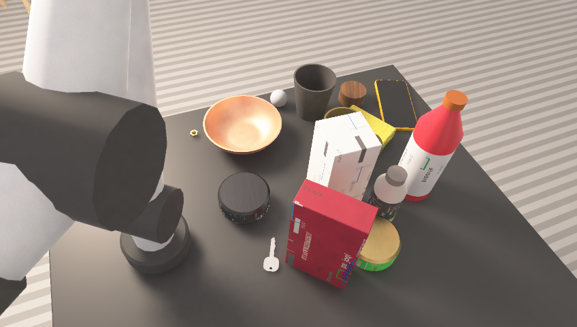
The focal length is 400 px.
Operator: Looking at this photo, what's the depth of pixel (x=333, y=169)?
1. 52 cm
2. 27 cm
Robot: 1. 52 cm
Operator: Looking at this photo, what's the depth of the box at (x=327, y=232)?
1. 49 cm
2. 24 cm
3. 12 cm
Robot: 1. 49 cm
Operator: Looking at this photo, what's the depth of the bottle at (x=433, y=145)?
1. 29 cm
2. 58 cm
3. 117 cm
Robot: 2. 58 cm
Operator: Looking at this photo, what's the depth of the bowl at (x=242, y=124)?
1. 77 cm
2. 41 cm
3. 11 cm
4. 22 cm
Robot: 1. 77 cm
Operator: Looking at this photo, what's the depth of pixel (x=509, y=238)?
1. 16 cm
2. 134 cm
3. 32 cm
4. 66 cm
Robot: 4. 66 cm
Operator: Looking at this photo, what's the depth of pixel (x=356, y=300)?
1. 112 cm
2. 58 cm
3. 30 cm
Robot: 2. 58 cm
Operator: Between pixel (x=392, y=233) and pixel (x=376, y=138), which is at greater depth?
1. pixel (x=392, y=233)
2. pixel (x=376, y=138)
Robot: 1. pixel (x=392, y=233)
